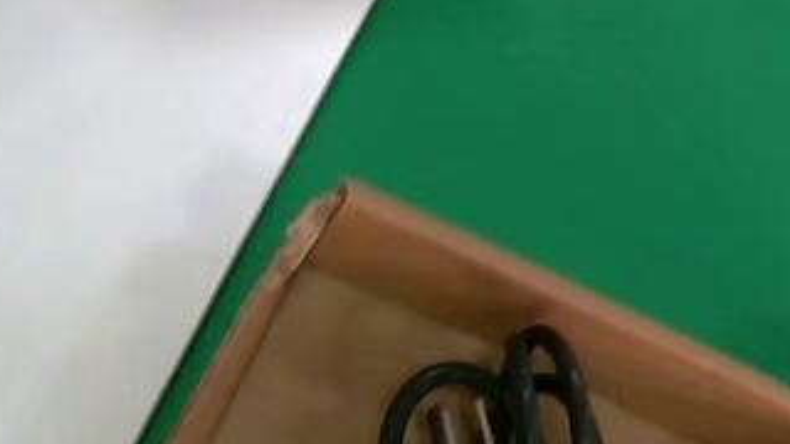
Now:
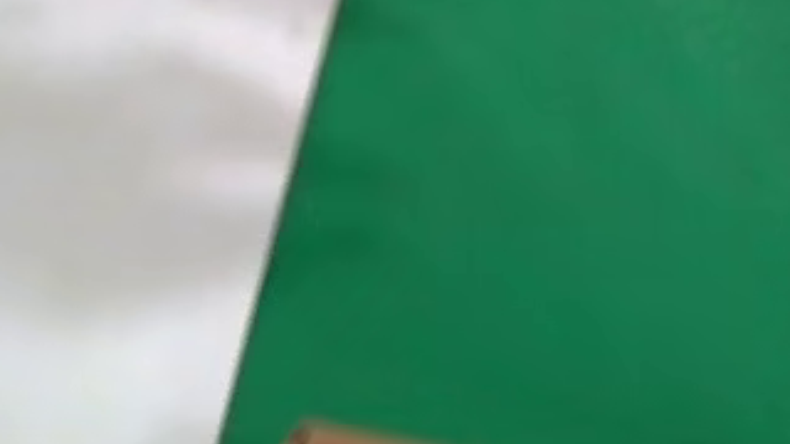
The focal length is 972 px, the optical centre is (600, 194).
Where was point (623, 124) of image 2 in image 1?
out of view
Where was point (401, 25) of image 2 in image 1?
out of view
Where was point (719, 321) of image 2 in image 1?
out of view
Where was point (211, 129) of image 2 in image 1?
out of view
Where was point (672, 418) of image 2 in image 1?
[752, 281]
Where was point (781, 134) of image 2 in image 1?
out of view
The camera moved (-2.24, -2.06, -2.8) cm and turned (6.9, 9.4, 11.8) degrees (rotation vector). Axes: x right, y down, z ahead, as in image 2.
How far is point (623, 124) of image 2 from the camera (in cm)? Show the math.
In image 1: out of view, so can't triangulate
Depth by eye: about 49.7 cm
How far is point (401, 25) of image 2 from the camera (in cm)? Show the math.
In image 1: out of view, so can't triangulate
Depth by eye: about 45.3 cm
